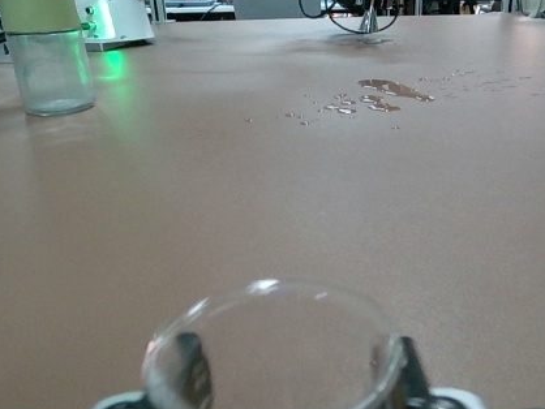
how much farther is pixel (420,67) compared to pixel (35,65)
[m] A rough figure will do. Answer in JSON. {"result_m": 0.18}
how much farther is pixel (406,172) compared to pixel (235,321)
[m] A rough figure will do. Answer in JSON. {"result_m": 0.14}
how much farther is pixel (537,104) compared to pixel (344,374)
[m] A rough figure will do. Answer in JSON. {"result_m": 0.32}
